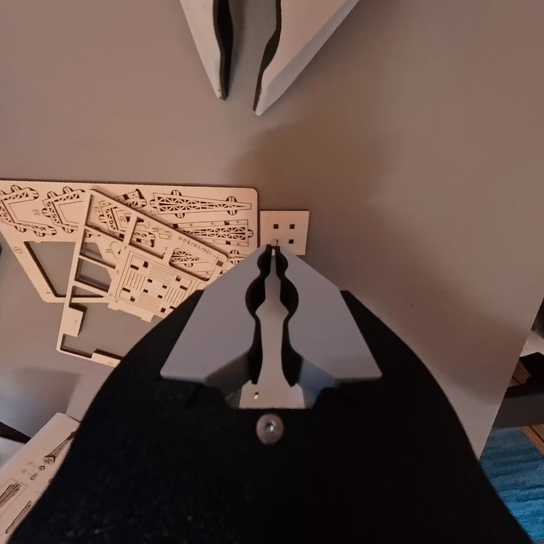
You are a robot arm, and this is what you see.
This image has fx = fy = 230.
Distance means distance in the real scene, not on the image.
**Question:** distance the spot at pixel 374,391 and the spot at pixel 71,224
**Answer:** The distance of the spot at pixel 374,391 from the spot at pixel 71,224 is about 19 centimetres.

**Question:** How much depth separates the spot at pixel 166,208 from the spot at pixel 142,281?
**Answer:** Subtracting the depth of the spot at pixel 166,208 from that of the spot at pixel 142,281 gives 2 centimetres.

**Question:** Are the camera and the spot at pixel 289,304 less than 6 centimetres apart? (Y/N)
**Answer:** N

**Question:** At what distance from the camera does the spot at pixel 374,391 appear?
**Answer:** The estimated depth of the spot at pixel 374,391 from the camera is 6 centimetres.

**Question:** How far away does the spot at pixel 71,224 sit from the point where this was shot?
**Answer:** The distance from the camera to the spot at pixel 71,224 is 15 centimetres.

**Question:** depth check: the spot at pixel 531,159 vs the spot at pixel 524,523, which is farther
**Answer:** Comparing the spot at pixel 531,159 with the spot at pixel 524,523, the object at greater depth is the spot at pixel 524,523.

